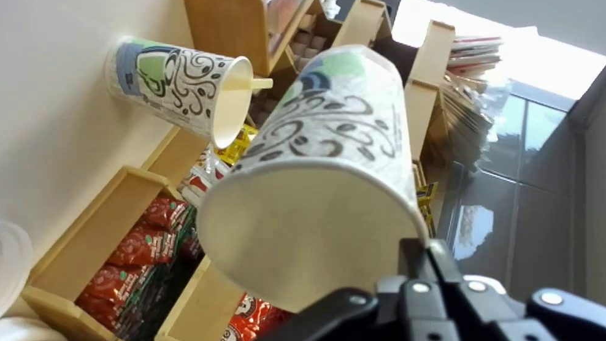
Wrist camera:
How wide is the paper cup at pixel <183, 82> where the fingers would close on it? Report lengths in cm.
6.6 centimetres
